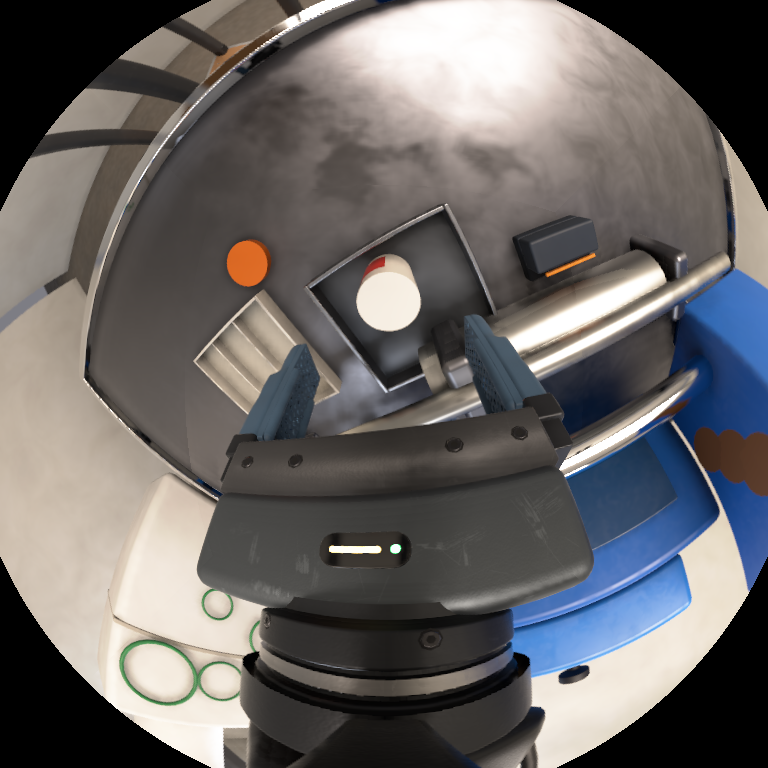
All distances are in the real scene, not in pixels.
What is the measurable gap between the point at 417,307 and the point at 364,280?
51mm

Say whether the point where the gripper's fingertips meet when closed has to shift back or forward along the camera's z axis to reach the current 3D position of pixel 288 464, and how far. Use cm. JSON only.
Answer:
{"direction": "back", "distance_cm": 8.7}

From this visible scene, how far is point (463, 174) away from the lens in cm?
20.1

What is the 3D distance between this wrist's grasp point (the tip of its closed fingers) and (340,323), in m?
0.166

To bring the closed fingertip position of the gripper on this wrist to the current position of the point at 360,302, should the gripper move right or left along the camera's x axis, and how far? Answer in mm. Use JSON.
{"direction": "left", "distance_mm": 22}

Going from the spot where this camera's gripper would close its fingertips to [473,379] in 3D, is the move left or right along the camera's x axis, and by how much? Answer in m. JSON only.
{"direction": "right", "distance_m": 0.046}

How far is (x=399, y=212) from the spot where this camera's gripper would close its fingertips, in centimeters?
18.7

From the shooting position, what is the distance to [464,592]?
33mm

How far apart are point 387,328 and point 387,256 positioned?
91 mm

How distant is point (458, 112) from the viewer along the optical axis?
0.151 meters

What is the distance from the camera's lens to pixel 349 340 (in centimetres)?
30.3

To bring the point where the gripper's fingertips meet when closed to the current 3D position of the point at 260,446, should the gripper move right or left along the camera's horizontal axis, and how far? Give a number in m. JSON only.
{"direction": "left", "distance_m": 0.041}

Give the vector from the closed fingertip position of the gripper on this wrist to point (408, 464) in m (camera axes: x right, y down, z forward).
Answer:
(0.004, 0.041, -0.093)

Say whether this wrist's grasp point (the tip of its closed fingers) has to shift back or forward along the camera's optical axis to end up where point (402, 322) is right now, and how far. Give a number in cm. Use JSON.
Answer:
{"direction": "forward", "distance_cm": 6.6}

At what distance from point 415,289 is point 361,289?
45 millimetres

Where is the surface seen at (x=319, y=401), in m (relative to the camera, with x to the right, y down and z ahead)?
(-0.098, 0.027, 0.377)

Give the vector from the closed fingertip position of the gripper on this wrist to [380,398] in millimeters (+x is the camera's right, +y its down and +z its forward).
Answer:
(-7, 45, 254)

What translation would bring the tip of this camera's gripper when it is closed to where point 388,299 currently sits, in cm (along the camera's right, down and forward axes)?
(0.2, -4.9, 5.2)

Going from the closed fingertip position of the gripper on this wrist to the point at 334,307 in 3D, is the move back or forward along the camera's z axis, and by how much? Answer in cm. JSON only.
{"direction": "forward", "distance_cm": 15.0}

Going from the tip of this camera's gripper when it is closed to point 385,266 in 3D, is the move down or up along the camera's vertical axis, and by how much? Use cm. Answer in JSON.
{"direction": "up", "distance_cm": 8.2}
